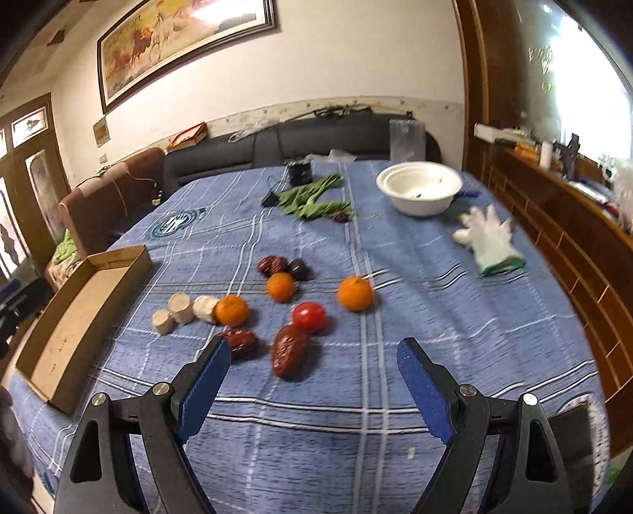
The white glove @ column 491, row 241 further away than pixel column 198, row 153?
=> No.
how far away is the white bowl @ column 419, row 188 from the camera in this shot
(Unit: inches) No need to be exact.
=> Close to 16 in.
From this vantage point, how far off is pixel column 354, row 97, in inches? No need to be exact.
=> Somewhere near 47 in.
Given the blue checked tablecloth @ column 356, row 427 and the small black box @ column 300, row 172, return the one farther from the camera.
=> That's the small black box.
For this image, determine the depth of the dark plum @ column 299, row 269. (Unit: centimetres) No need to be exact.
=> Somewhere near 28 cm.
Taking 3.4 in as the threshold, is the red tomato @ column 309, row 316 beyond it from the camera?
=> Yes.
